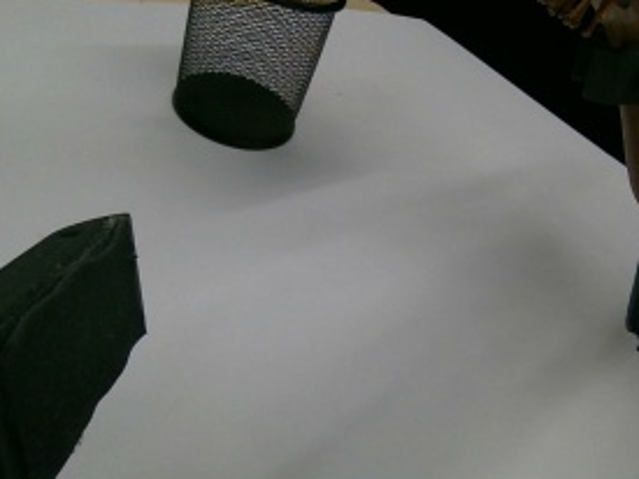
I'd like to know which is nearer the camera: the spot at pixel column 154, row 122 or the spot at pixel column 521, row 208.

the spot at pixel column 154, row 122

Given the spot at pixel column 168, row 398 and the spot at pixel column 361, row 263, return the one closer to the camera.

the spot at pixel column 168, row 398

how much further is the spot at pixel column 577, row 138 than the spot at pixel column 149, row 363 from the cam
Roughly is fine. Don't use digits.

thirty-five centimetres

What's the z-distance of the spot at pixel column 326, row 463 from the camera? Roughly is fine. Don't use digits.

twenty centimetres

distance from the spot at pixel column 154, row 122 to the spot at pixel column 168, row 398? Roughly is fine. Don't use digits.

eighteen centimetres

